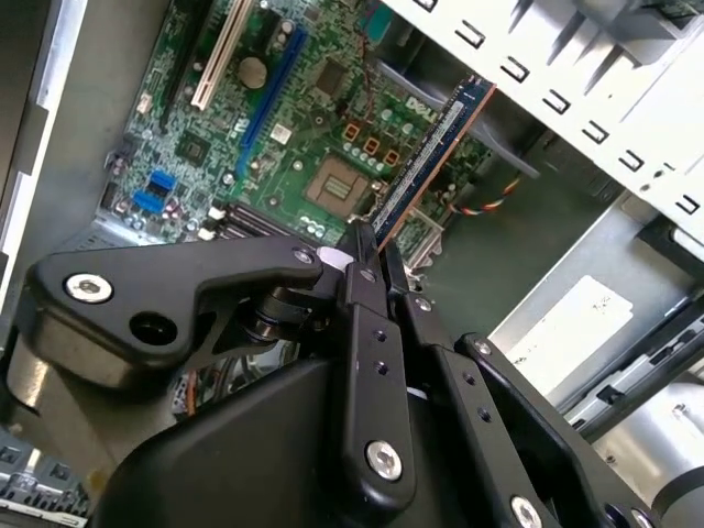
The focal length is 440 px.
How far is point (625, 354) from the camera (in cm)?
25.2
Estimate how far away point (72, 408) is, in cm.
6.3
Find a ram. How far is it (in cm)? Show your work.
Location: (435, 154)
Edge pixels: (376, 235), (481, 78)
Apparent size = sqrt((481 - 376)^2 + (235 - 78)^2) = 189 px
True size: about 5.8 cm
Depth = focal length * true size / apparent size = 440 * 5.8 / 189 = 13.5 cm
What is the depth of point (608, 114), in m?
0.173
